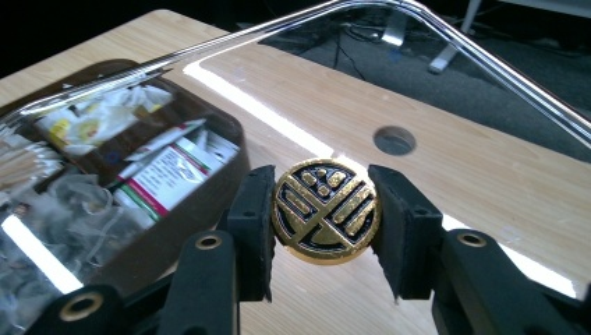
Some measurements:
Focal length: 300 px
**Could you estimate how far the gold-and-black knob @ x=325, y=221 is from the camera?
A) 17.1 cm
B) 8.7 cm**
B)

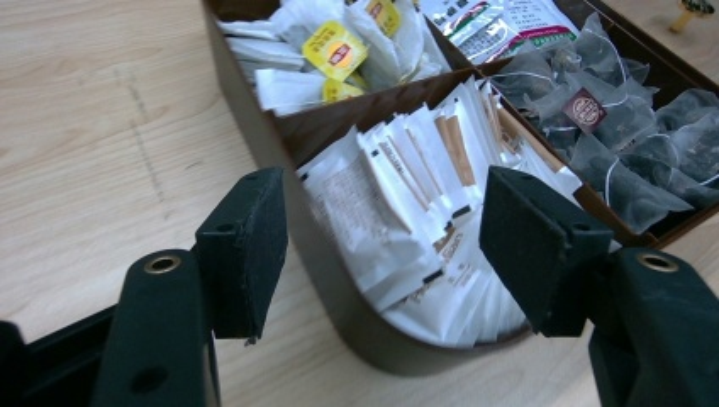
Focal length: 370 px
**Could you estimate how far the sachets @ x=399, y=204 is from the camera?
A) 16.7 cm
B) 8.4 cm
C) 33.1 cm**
A)

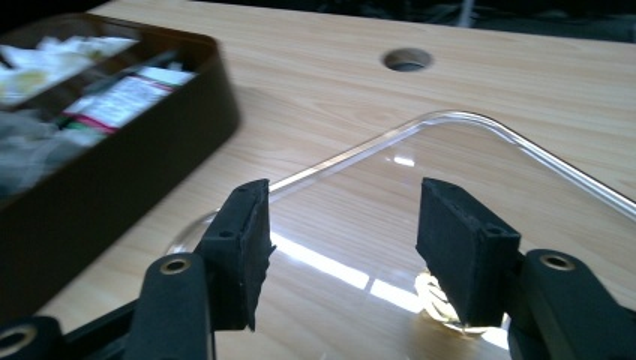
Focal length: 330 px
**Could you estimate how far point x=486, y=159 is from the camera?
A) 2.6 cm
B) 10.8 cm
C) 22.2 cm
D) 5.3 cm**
C)

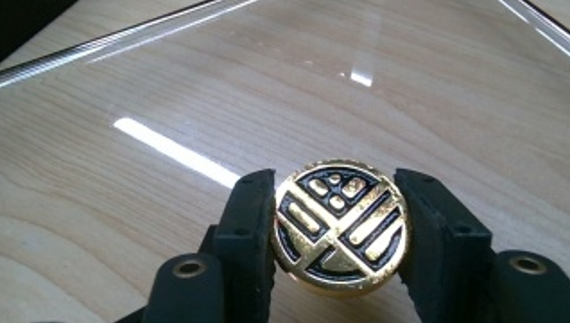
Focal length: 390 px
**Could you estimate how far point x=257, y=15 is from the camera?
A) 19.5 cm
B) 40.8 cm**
A)

